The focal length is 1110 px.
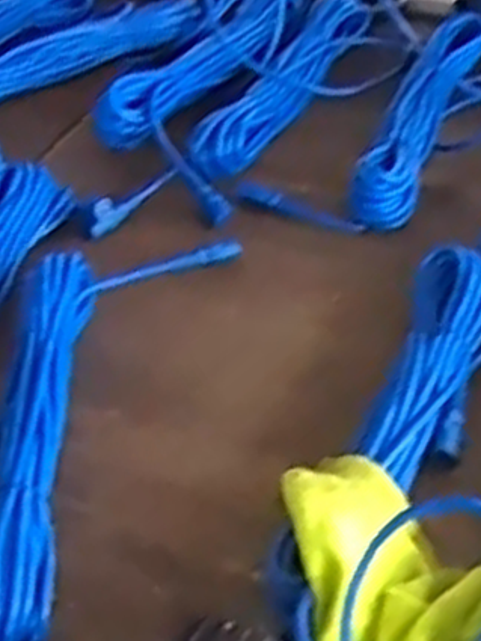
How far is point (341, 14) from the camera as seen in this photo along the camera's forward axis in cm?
122.2

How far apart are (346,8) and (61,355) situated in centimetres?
57.9

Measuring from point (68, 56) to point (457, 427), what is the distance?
0.647 metres

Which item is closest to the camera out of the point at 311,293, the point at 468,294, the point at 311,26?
the point at 468,294

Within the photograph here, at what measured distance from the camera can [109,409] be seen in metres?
0.876

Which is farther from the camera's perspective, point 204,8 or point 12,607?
point 204,8

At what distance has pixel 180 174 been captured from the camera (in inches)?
41.96

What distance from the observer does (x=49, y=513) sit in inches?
29.83

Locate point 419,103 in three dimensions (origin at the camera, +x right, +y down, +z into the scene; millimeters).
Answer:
(182, -221, 1109)

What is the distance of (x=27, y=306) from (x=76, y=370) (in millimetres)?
65

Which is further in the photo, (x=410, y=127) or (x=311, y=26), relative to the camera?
(x=311, y=26)

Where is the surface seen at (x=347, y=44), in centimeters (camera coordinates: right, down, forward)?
(11.9, -30.6, 120.9)

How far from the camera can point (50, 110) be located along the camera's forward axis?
4.048ft

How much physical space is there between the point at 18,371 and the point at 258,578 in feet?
0.807

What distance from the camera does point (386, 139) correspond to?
1.044 metres

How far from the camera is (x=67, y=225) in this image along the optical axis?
3.386 feet

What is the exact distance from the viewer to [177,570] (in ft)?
2.561

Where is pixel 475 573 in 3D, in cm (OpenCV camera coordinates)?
(14.9, 16.0, 71.3)

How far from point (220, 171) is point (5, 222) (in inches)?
8.10

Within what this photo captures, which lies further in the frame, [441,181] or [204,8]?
[204,8]

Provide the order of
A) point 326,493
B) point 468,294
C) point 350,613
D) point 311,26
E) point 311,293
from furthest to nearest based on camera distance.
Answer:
point 311,26
point 311,293
point 468,294
point 326,493
point 350,613

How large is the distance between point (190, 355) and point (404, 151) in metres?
0.287

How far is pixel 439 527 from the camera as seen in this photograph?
2.480 feet
